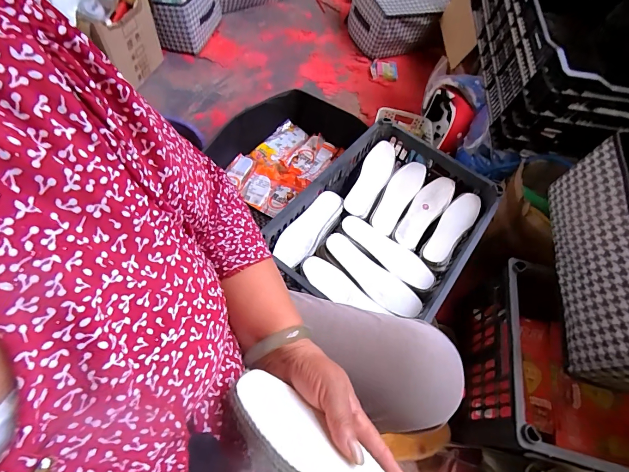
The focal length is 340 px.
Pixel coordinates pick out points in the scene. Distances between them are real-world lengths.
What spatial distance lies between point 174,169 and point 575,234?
0.711m

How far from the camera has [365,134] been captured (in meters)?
0.826

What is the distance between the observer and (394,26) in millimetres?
1342

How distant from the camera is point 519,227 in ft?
2.567

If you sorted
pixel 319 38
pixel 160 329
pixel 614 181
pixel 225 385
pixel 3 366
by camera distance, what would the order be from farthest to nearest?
pixel 319 38, pixel 614 181, pixel 225 385, pixel 160 329, pixel 3 366

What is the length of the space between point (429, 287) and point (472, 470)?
41.1 cm

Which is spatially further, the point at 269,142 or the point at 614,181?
the point at 269,142

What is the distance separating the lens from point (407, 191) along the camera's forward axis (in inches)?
32.76

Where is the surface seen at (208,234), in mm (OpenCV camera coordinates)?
(-110, -1, 352)

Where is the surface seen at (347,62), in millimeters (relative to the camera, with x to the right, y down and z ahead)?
(139, -733, 1443)

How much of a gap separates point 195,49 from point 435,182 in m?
1.102

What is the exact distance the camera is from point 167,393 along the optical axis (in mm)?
216

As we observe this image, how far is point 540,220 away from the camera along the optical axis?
2.477 ft

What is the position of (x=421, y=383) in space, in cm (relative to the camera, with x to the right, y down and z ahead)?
(11.3, 15.5, 36.1)

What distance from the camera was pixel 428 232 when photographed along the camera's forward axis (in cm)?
77.6

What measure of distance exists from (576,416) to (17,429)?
3.177 ft

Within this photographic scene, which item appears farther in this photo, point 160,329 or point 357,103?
point 357,103

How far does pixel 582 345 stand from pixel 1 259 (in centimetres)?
75.0

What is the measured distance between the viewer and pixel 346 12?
65.70 inches

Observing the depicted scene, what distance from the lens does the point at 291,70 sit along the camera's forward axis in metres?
1.377

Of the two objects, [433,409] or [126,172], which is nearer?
[126,172]

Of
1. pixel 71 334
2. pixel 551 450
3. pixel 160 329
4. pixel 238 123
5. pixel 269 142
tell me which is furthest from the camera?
pixel 238 123

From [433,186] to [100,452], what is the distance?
806mm
